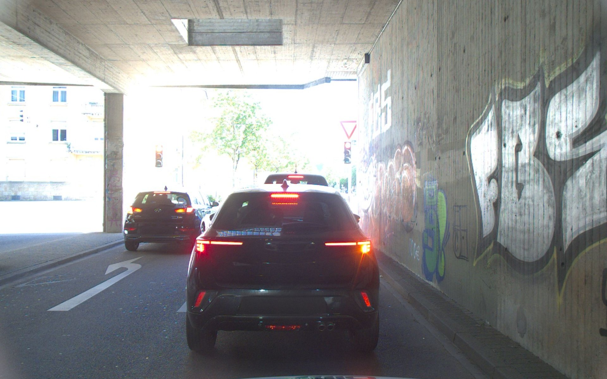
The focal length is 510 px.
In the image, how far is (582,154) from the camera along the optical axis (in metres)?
3.91

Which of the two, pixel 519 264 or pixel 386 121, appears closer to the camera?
pixel 519 264

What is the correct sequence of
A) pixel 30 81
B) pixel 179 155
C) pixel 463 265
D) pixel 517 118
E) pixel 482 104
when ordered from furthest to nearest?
pixel 179 155 > pixel 30 81 > pixel 463 265 > pixel 482 104 > pixel 517 118

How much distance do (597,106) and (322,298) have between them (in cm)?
250

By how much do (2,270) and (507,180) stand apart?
7.93 metres

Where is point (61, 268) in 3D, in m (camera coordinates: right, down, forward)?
(-4.51, 1.43, 9.33)

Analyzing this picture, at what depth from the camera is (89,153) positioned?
151ft

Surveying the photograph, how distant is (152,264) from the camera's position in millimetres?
9942

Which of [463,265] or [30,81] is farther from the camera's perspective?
[30,81]

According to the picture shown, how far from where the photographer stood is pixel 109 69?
14.1 metres

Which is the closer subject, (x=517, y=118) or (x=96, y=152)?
(x=517, y=118)

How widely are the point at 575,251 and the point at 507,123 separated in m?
1.60

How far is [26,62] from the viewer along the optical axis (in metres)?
14.1

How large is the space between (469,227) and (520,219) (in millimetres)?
1354

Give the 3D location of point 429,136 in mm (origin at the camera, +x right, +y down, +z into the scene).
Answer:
(1900, -746, 8037)

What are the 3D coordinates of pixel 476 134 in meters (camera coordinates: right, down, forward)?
(1.98, -0.59, 6.03)

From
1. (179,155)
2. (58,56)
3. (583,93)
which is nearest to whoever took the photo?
(583,93)

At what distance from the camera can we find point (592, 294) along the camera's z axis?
373cm

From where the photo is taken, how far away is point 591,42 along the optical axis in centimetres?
378

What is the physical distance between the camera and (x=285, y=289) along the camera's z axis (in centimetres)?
417

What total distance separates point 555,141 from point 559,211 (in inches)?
21.7

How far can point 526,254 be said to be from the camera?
476 centimetres

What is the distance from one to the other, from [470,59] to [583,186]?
9.10ft
